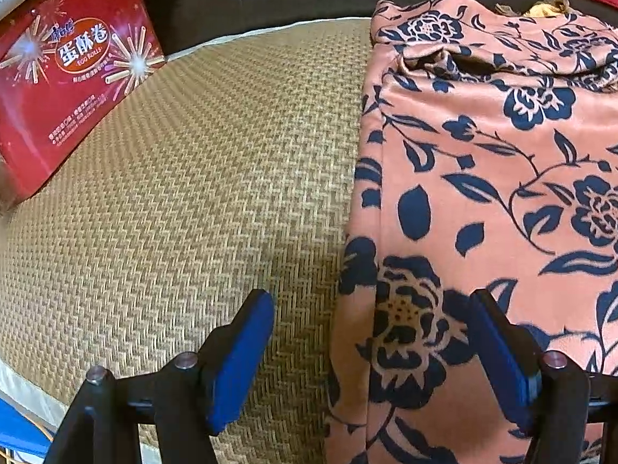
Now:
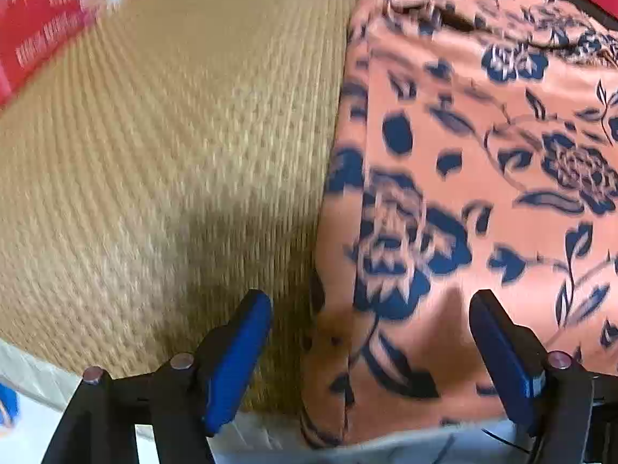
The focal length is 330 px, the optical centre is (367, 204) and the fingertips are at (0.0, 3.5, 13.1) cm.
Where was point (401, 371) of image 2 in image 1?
[419, 450]
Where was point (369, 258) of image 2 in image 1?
[383, 353]
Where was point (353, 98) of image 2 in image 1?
[366, 179]
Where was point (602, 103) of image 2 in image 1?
out of view
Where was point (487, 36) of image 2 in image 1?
[509, 76]
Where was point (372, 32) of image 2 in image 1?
[385, 95]
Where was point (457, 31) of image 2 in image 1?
[475, 79]
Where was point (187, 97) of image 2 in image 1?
[207, 185]
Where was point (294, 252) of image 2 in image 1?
[313, 348]
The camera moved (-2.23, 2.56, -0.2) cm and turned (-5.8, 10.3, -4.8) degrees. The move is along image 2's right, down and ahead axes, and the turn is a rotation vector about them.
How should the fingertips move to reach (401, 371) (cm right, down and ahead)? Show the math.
Same point in image 1: (419, 450)
Lens distortion: large, but it mostly cancels out here
Corrected for the turn = (419, 450) rotated by (5.8, -10.3, 4.8) degrees = (340, 401)
Shift in x = 340 - 401 = -61 px
Pixels from centre = 340 - 367 = -27 px
Depth = (focal length * move right - pixels from centre * move ahead) / shift = (330 * (-2.23) - (-27) * (-0.2)) / (-61) = (-735.9 - 5.4) / (-61) = -741.3 / (-61) = 12.2 cm
Right of the camera: about 1.4 cm
Down from the camera: about 6.9 cm
Offset = (right, down, depth) - fingertips = (1.4, 6.9, 12.2) - (0.0, 3.5, 13.1) = (1.4, 3.4, -0.9) cm
If I closed now, would that point be between the fingertips? no
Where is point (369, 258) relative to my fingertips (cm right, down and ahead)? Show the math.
Same point in image 1: (383, 353)
Lens distortion: small
Corrected for the turn = (383, 353) rotated by (5.8, -10.3, 4.8) degrees = (313, 314)
Shift in x = 313 - 369 = -56 px
Pixels from centre = 313 - 367 = -54 px
Depth = (focal length * move right - pixels from centre * move ahead) / shift = (330 * (-2.23) - (-54) * (-0.2)) / (-56) = (-735.9 - 10.8) / (-56) = -746.7 / (-56) = 13.3 cm
Right of the camera = (x - centre x) * depth / focal length = (369 - 367) * 13.3 / 330 = 0.1 cm
Down from the camera = (y - centre y) * depth / focal length = (258 - 204) * 13.3 / 330 = 2.2 cm
Offset = (right, down, depth) - fingertips = (0.1, 2.2, 13.3) - (0.0, 3.5, 13.1) = (0.1, -1.3, 0.2) cm
If I closed now, would that point be between the fingertips? maybe
